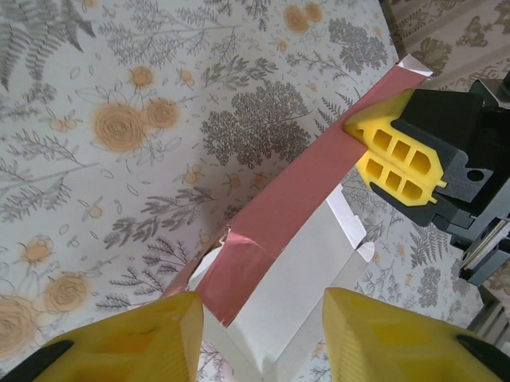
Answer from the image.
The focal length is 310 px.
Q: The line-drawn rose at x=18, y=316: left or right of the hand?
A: Left.
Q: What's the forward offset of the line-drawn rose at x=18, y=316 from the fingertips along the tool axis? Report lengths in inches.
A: Approximately 3.5 inches.
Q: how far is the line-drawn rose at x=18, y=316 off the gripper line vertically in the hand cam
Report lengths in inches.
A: Down by 4.1 inches.
